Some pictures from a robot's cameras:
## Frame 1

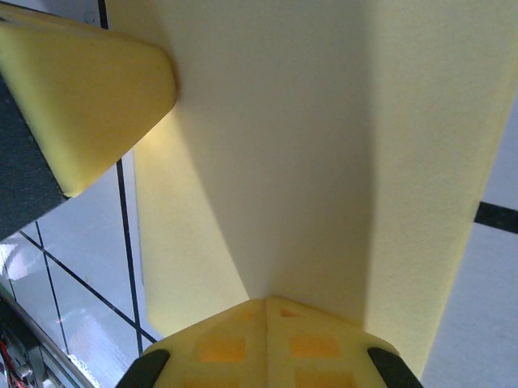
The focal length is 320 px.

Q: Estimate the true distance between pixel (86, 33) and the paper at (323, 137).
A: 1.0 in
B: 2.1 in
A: B
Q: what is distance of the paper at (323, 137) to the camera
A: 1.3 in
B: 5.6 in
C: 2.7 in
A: C
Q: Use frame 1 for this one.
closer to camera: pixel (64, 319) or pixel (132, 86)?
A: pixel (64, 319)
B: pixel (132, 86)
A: B
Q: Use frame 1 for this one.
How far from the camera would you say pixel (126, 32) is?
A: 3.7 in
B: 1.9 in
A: A
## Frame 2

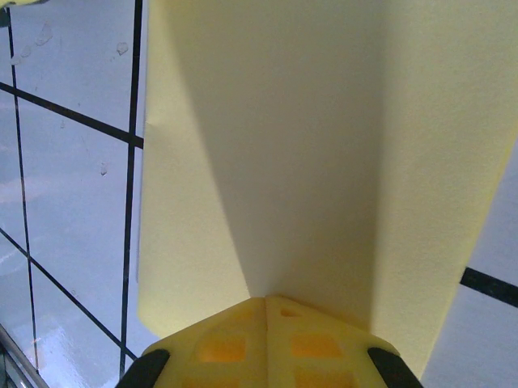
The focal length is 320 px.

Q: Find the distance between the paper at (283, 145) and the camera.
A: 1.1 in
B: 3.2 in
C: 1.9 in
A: B
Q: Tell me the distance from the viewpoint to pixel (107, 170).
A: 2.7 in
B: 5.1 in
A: B
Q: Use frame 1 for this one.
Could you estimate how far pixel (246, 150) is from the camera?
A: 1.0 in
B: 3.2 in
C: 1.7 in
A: B
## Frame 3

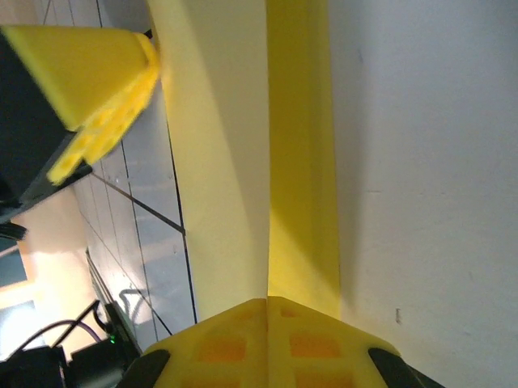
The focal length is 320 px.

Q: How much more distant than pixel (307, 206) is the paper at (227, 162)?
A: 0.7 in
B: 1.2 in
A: B
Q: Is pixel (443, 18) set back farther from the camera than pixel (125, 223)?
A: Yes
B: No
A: B
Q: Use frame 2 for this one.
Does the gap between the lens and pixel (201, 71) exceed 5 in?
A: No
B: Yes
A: A
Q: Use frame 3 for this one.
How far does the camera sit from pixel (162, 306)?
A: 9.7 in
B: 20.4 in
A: A
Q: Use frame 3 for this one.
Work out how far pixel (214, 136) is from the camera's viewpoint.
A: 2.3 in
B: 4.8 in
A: B
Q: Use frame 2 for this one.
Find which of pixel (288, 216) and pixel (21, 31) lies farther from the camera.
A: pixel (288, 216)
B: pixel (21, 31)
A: B
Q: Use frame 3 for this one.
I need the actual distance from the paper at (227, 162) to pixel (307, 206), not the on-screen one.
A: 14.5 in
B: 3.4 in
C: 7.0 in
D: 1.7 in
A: D
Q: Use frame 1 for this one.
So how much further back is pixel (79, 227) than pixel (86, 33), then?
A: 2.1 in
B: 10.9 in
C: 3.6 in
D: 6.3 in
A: C
